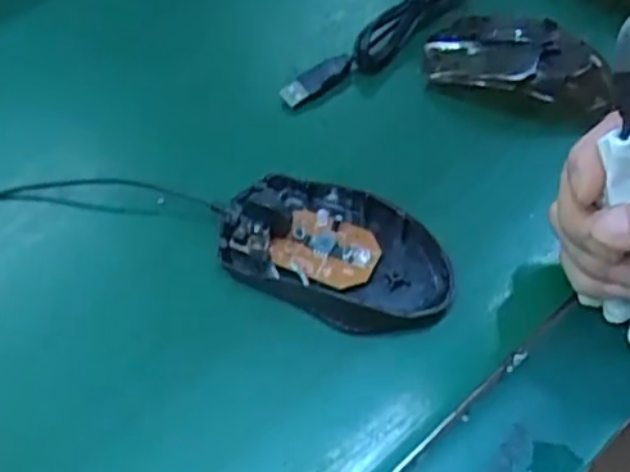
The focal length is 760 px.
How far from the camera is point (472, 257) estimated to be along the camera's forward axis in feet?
1.456

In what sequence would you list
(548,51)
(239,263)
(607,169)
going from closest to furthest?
(607,169) → (239,263) → (548,51)

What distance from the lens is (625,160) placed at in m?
0.297

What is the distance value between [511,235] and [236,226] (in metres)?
0.162

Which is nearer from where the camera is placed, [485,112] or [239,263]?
[239,263]

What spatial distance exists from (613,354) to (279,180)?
18.1 centimetres

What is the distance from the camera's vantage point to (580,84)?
0.411 meters

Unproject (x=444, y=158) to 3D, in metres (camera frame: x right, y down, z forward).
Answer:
(0.073, -0.044, 0.429)

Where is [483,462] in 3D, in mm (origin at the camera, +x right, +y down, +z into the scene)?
(71, 95, 316)

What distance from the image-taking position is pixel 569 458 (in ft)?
1.038

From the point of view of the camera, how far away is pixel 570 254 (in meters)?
0.328

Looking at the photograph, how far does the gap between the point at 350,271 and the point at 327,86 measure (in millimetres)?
128

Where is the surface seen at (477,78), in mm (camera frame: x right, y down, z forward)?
(90, -86, 419)

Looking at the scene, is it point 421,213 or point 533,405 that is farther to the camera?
point 421,213

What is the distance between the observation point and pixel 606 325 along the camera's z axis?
345mm

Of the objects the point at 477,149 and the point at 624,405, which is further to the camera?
the point at 477,149

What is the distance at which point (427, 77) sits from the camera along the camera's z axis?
434 mm

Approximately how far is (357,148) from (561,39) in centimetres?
12.6

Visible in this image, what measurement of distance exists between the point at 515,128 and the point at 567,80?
3.7 centimetres

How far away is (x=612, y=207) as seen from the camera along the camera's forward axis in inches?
12.11

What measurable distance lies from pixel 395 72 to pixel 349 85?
2.8 centimetres

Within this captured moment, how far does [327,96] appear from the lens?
436mm

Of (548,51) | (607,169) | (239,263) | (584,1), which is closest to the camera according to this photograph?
(607,169)
